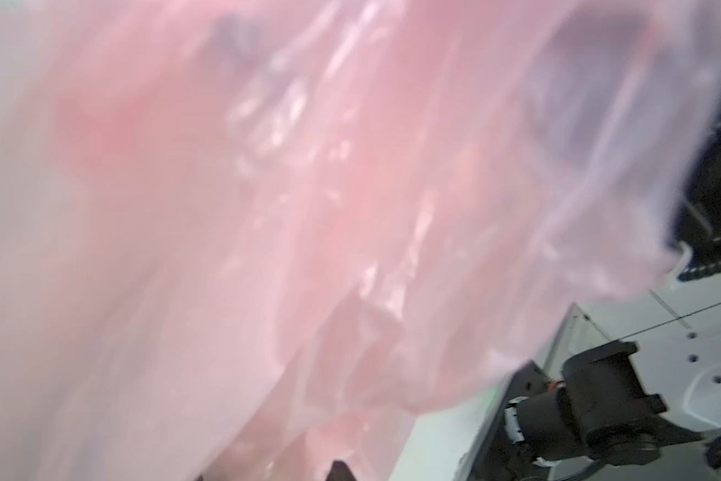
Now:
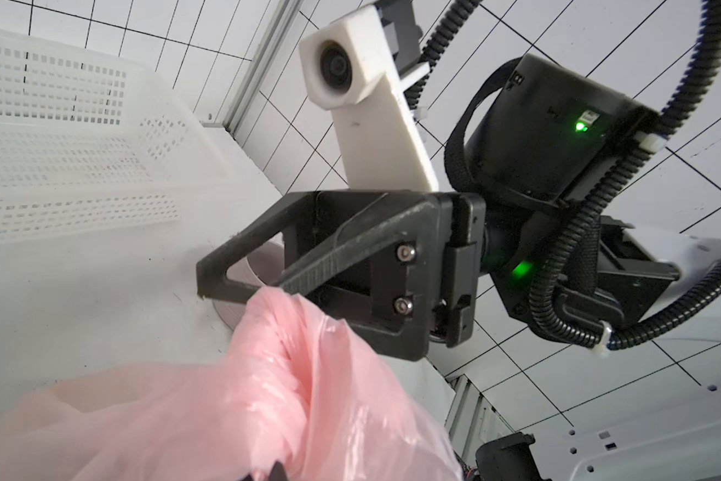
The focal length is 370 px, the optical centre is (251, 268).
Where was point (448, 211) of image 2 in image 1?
moved
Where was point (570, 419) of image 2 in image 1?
[690, 324]
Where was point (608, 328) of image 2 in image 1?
moved
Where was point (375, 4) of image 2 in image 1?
moved
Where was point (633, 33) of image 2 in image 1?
out of view
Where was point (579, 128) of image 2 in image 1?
moved
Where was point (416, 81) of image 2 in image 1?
moved
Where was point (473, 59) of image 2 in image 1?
out of view
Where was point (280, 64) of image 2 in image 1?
out of view
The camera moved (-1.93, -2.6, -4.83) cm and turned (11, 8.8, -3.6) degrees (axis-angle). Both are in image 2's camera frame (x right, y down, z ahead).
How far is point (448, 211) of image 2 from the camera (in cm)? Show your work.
Match in image 1: it moved, so can't triangulate
Depth ≈ 14.9 cm
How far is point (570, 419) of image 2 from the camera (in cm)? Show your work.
Match in image 1: (690, 324)
Lens distortion: small, but non-square pixels can throw off triangulation
Depth ≈ 61.6 cm
